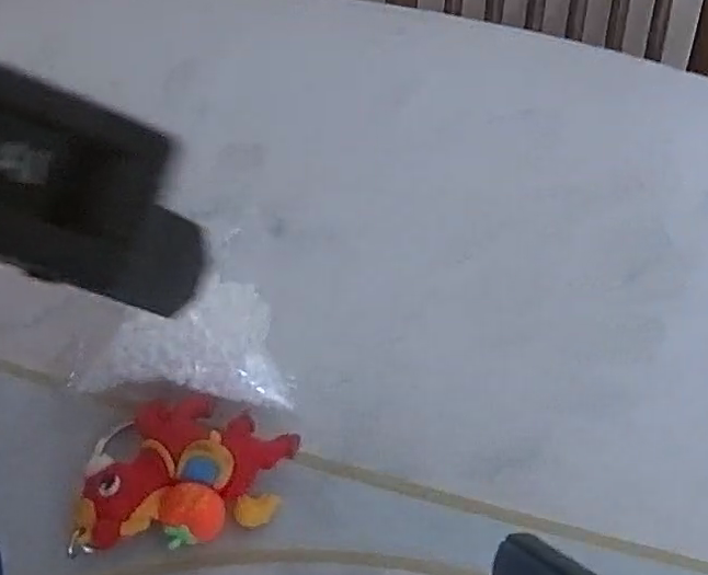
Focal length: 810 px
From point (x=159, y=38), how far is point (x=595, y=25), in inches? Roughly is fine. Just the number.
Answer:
29
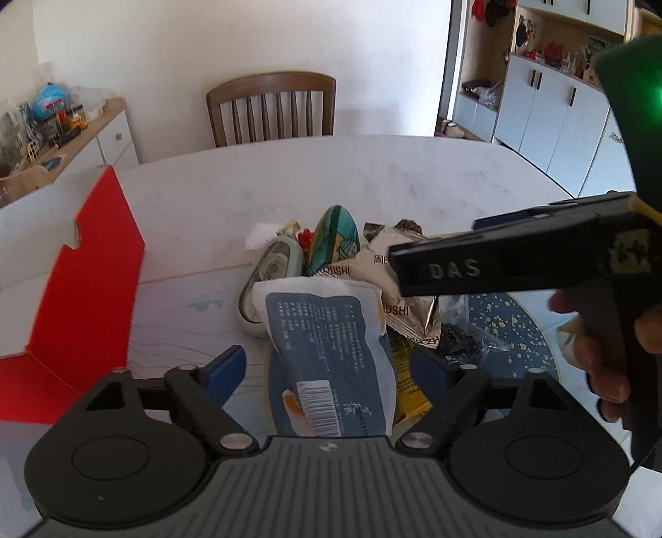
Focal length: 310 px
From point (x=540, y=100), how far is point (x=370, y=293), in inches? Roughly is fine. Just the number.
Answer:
95
